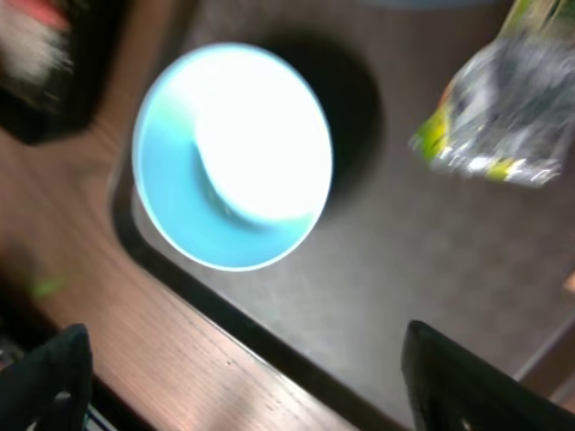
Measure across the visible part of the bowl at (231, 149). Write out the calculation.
Actual size ~ 12.6 cm
Opposite edges: (231, 43), (231, 269)
Apparent size = 269 - 43 = 226 px
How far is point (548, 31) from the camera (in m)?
0.17
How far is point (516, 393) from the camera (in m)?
0.07
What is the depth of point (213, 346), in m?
0.30
